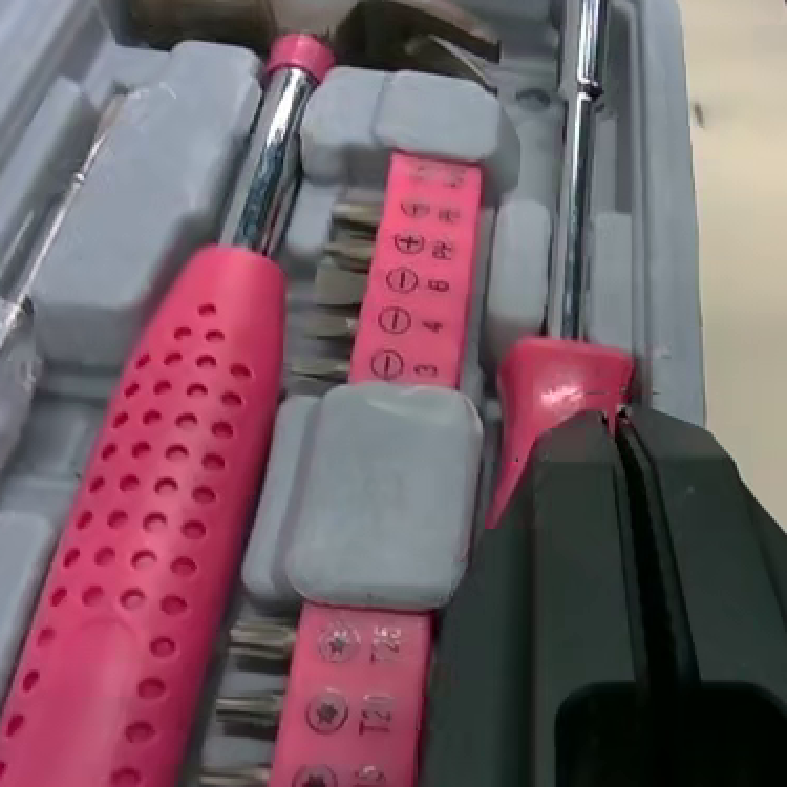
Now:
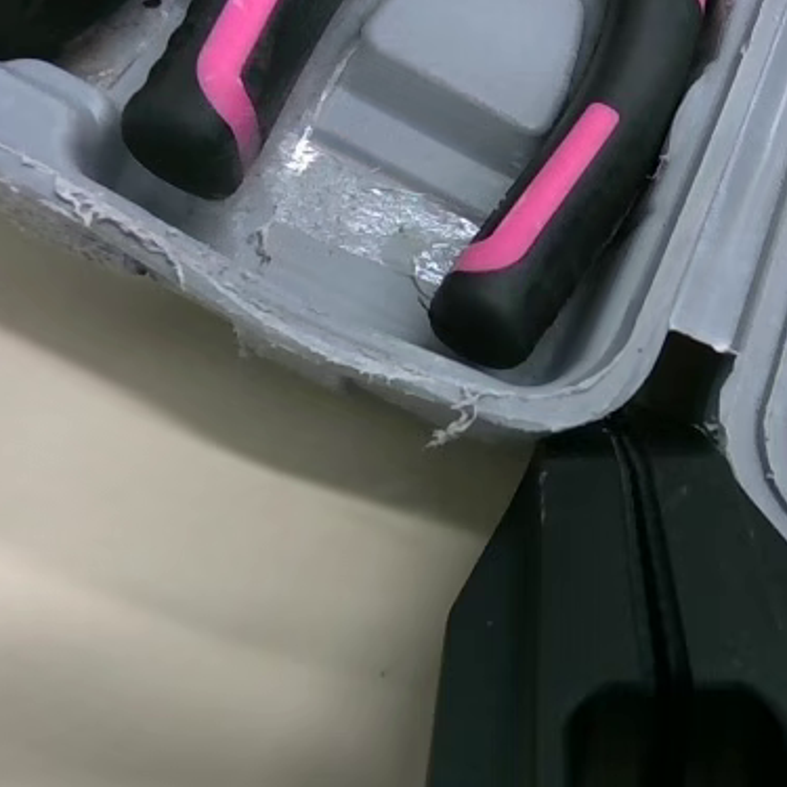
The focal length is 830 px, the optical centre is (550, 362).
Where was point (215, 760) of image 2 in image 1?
out of view
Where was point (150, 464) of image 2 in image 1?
out of view
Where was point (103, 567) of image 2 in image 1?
out of view
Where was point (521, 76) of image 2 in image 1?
out of view
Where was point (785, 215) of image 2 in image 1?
out of view
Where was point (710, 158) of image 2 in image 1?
out of view
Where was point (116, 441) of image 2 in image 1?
out of view
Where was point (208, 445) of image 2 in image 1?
out of view
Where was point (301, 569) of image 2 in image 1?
out of view
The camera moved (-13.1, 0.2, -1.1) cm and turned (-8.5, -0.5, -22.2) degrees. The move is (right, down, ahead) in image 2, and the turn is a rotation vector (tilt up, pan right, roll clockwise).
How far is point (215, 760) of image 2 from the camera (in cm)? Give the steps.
Match in image 1: out of view, so can't triangulate
Estimated depth ~ 8.5 cm
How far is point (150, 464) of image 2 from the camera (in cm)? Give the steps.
Match in image 1: out of view, so can't triangulate
Estimated depth ~ 8.9 cm
